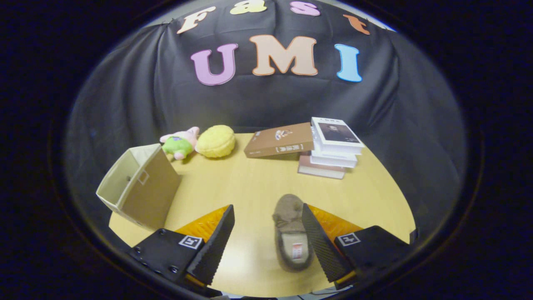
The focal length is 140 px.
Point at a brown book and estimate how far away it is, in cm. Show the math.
Position in the image: (284, 140)
Edge pixels: (246, 145), (312, 135)
Apparent size = √((312 − 246)² + (145 − 135)²) = 67 px
True size ≈ 25.2 cm
Depth = focal length × true size ÷ apparent size = 140 × 25.2 ÷ 67 = 52.7 cm
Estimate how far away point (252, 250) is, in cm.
23.2
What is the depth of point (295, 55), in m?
0.52
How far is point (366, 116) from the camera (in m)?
0.65
